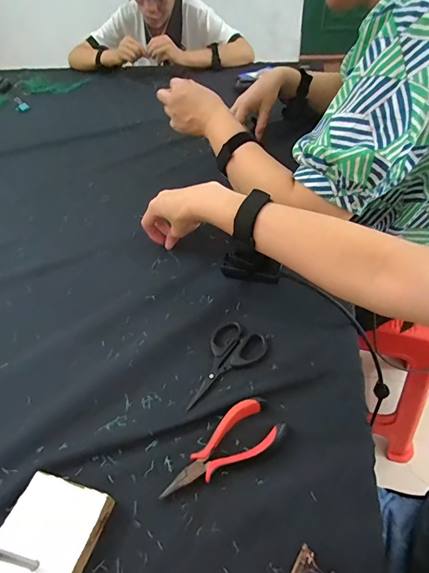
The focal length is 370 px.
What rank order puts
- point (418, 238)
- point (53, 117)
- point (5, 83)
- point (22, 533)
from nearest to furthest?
point (22, 533)
point (418, 238)
point (53, 117)
point (5, 83)

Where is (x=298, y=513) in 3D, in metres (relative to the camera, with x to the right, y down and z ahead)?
(0.066, 0.179, 0.289)

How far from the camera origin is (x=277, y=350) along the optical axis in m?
0.40

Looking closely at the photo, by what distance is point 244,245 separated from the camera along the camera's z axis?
0.40m

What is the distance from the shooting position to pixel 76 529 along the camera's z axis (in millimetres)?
278

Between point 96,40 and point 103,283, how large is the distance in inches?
45.06

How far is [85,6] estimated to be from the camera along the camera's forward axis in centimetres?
181.3

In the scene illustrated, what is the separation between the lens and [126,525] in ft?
0.96

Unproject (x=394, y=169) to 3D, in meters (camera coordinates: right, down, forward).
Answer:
(0.217, -0.141, 0.442)

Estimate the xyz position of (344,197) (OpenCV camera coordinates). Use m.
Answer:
(0.159, -0.109, 0.450)

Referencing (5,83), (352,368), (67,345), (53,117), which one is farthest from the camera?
(5,83)

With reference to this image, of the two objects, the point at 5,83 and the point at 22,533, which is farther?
the point at 5,83

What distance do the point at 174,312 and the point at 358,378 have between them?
0.22 metres

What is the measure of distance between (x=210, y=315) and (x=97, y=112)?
0.79 m

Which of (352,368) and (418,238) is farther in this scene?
(418,238)

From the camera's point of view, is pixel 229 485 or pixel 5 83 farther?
pixel 5 83

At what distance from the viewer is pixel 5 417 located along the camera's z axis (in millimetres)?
363

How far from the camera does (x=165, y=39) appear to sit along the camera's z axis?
1055 millimetres

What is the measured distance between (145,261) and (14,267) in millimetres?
185

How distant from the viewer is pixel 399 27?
397 millimetres

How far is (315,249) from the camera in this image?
1.122ft

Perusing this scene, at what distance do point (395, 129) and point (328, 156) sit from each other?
0.07 m

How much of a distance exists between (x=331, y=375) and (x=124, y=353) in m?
0.22
